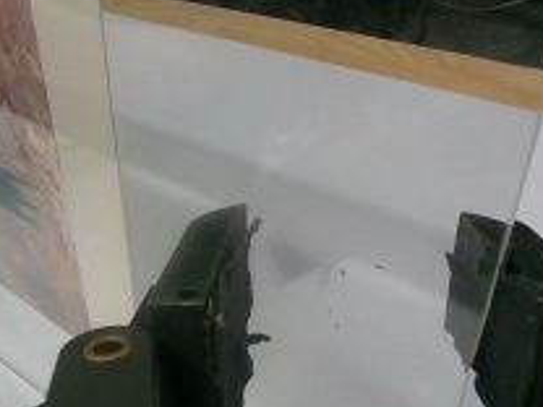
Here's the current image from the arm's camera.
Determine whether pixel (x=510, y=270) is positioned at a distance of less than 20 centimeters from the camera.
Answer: Yes.
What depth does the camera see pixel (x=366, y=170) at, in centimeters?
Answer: Its depth is about 8.1 centimeters.
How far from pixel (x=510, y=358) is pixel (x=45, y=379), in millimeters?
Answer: Approximately 213 millimeters.
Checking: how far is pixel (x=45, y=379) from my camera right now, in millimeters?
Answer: About 239 millimeters from the camera.
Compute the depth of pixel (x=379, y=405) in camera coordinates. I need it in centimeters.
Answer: Estimated at 9.9 centimeters.
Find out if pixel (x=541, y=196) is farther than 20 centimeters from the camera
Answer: Yes.
